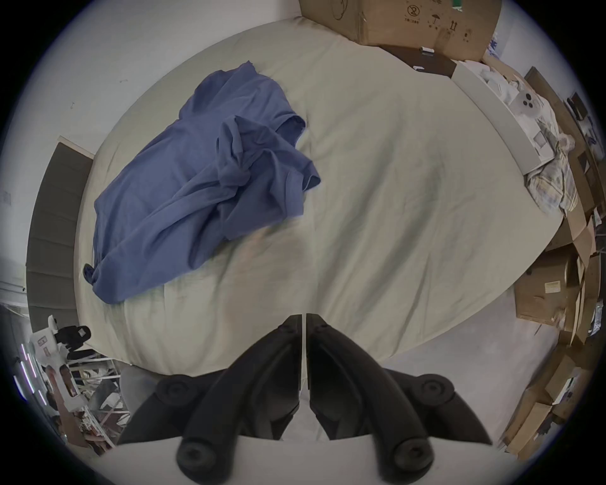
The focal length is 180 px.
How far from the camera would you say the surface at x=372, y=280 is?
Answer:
17.3 centimeters
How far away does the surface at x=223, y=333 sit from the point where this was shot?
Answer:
18.7 centimeters
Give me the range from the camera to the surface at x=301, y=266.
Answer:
18.6 centimeters
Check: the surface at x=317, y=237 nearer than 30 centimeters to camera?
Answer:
yes
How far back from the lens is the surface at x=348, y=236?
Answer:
18.4 centimeters
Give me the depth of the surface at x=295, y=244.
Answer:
19.1 centimeters
